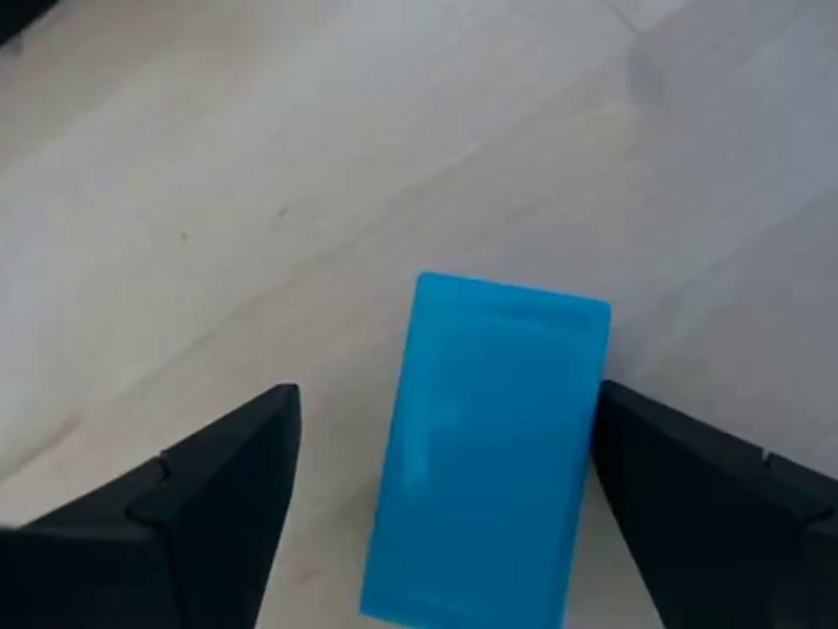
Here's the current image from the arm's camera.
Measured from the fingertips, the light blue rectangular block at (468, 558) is 3 cm away.
